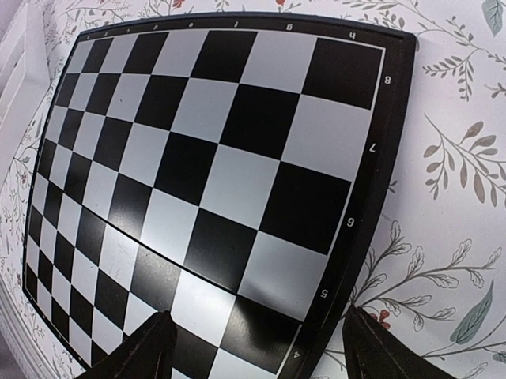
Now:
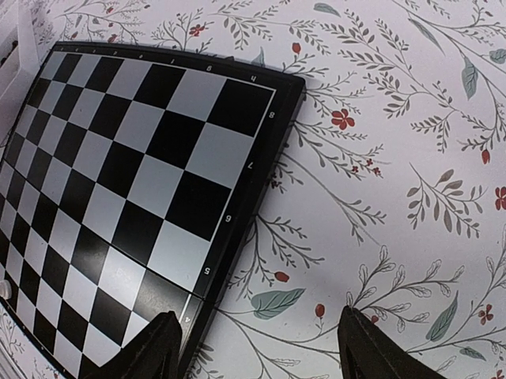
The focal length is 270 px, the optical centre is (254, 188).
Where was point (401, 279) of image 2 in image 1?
[418, 265]
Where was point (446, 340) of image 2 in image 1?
[476, 343]
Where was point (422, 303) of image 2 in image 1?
[446, 296]
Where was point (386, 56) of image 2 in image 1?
out of view
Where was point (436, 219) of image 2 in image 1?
[463, 185]
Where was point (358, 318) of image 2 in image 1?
on the gripper
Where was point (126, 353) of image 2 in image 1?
on the gripper
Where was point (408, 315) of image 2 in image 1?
[428, 310]
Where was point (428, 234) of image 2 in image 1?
[453, 206]
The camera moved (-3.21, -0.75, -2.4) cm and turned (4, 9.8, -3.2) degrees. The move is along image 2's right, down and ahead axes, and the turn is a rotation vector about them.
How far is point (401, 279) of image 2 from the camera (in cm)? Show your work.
Same point in image 1: (418, 265)
Lens distortion: too large to triangulate
Depth by eye ≈ 13.7 cm
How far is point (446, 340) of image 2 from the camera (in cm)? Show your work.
Same point in image 1: (476, 343)
Lens distortion: too large to triangulate
Depth by eye ≈ 12.3 cm
